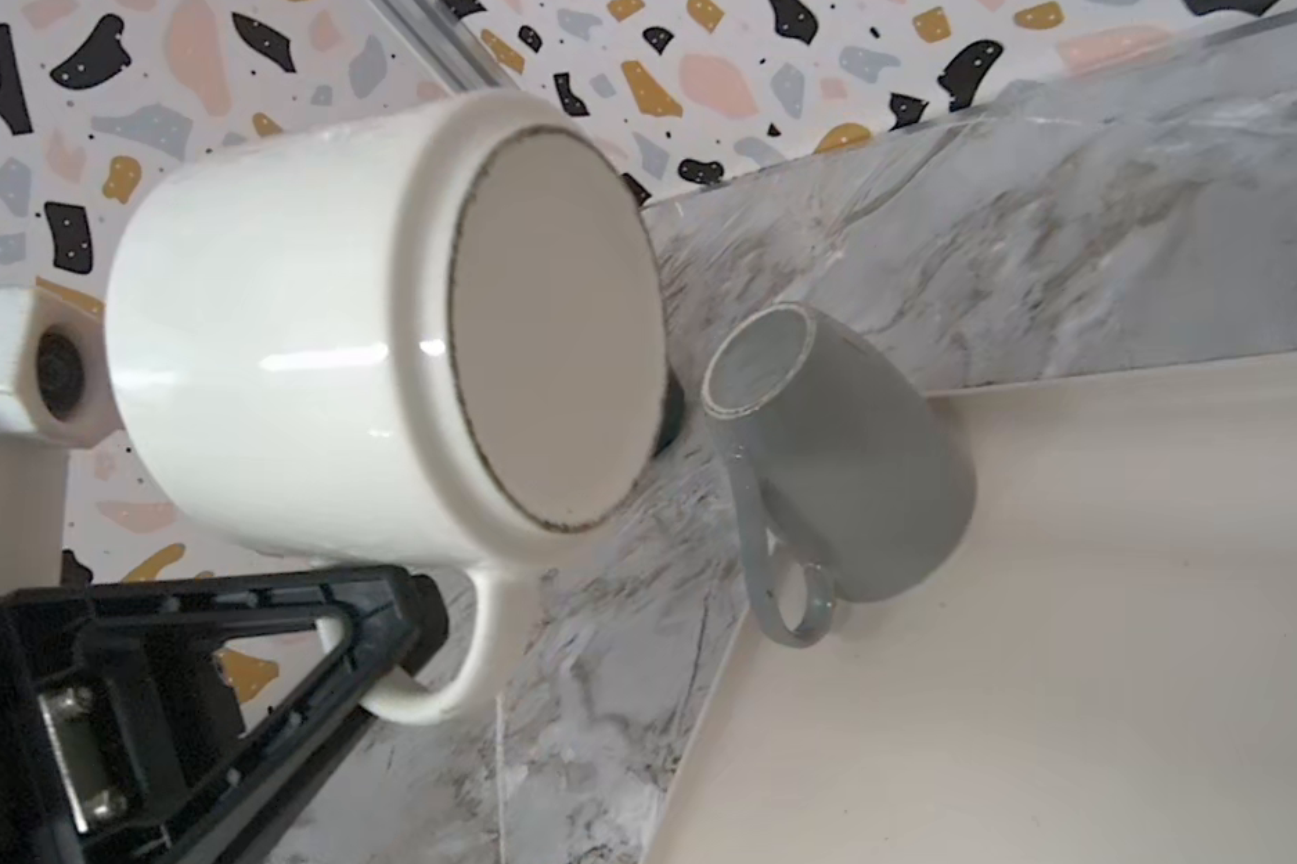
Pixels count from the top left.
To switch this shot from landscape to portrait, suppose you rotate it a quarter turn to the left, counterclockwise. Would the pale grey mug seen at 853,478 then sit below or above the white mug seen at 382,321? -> above
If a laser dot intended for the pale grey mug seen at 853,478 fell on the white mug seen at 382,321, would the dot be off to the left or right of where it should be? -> left
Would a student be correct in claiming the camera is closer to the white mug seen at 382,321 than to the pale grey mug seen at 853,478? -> yes
